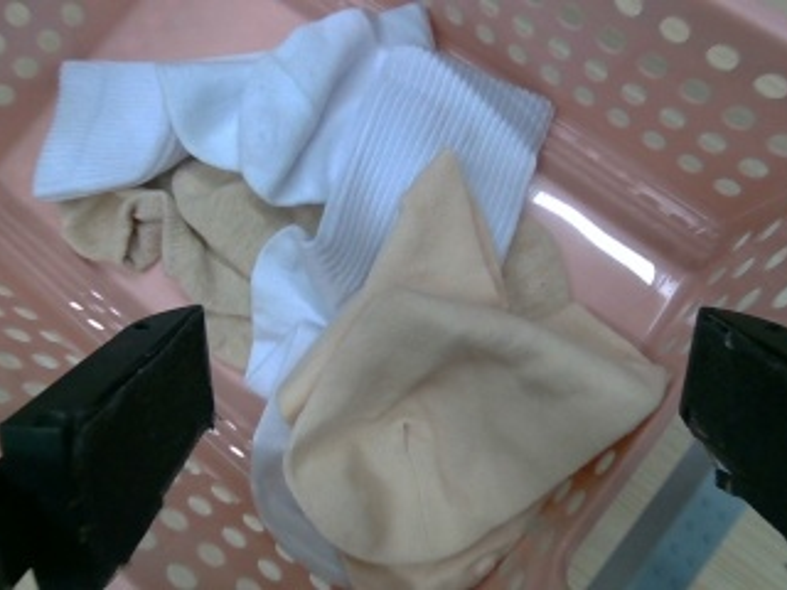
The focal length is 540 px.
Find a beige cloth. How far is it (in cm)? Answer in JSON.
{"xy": [453, 401], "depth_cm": 17.3}
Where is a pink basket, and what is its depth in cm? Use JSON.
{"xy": [729, 178], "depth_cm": 18.1}
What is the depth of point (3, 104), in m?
0.222
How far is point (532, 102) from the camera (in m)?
0.209
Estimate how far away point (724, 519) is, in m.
0.115
